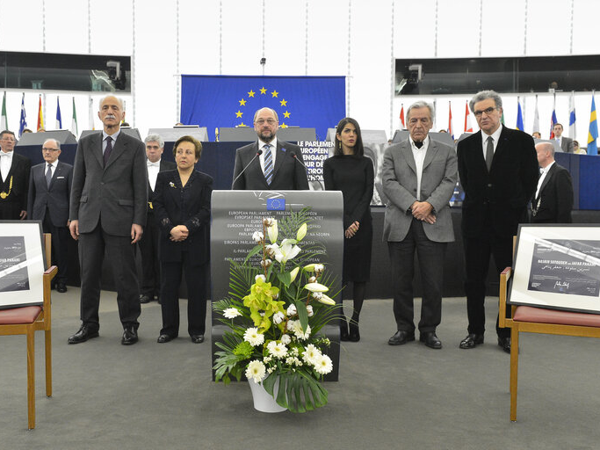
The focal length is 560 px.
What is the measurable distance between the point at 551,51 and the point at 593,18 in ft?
4.24

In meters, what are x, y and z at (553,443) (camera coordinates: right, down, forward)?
(1.01, 0.87, 2.23)

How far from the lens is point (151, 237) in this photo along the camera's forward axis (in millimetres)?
5424

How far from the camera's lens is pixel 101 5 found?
49.4ft

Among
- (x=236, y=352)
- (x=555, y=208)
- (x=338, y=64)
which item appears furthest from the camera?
(x=338, y=64)

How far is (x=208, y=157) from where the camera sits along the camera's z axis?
590 cm

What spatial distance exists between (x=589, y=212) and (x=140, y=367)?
18.8 ft

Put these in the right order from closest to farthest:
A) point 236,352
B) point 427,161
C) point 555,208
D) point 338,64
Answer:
point 236,352 → point 427,161 → point 555,208 → point 338,64

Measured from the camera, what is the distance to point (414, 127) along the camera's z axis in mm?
3838

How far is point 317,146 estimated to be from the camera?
5.81 meters

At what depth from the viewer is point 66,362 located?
3.32m

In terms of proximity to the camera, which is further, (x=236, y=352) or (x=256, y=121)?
(x=256, y=121)

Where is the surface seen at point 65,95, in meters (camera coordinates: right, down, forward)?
(-6.23, -3.44, 14.61)

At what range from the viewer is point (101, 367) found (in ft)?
10.6

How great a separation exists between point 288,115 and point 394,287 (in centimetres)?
846

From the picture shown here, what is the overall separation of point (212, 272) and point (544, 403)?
175cm

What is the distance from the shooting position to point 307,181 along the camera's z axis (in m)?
3.86

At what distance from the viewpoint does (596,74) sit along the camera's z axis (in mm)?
14294

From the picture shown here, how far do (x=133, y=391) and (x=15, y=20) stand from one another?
15356mm

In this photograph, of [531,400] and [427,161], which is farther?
[427,161]

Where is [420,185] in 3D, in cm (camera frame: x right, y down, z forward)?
(83, -27, 385)

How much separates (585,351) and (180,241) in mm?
2776

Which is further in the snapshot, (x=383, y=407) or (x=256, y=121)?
(x=256, y=121)
